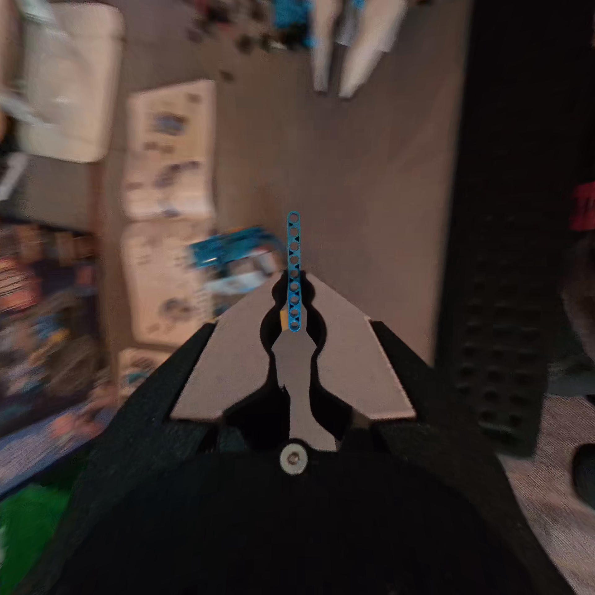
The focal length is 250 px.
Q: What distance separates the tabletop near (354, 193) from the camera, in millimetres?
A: 297mm
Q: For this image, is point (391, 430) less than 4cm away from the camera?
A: No
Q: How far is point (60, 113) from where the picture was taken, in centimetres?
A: 39.3cm
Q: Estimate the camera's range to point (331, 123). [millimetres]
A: 299mm
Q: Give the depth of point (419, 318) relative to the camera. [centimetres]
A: 28.8cm
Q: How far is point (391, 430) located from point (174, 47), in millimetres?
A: 506mm
